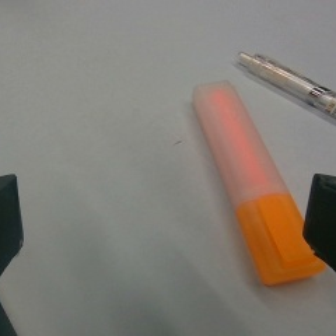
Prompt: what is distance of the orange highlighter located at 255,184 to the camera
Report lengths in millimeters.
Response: Roughly 147mm.

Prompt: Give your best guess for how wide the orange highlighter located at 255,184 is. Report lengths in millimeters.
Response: Roughly 27mm.

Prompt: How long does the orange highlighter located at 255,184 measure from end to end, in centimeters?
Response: Roughly 11.6cm.

